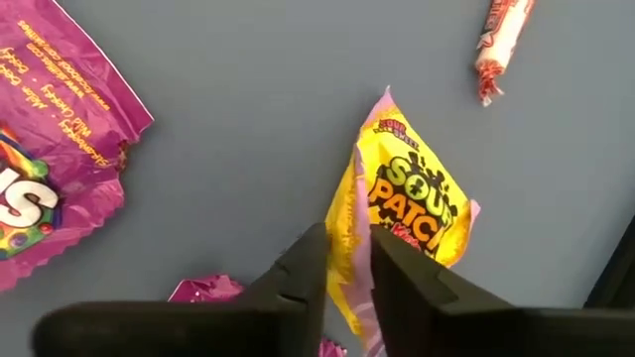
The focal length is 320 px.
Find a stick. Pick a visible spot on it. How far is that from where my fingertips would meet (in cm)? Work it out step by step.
Where the fingertips would meet: pixel (350, 235), depth ≈ 10.9 cm
Stick: pixel (502, 45), depth ≈ 13.7 cm
Ahead = object depth - fingertip depth = 13.7 - 10.9 = 2.8 cm
Right of the fingertips ≈ 6.8 cm
Down from the fingertips ≈ -7.7 cm
Straight-line distance = √(ahead² + right² + down²) = √(2.8² + 6.8² + (-7.7)²) = 10.6 cm
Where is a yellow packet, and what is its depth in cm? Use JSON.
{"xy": [402, 214], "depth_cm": 11.2}
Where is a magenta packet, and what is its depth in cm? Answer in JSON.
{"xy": [45, 158], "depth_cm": 9.1}
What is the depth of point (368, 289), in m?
0.10
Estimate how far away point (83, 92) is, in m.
0.10
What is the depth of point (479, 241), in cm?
14.8
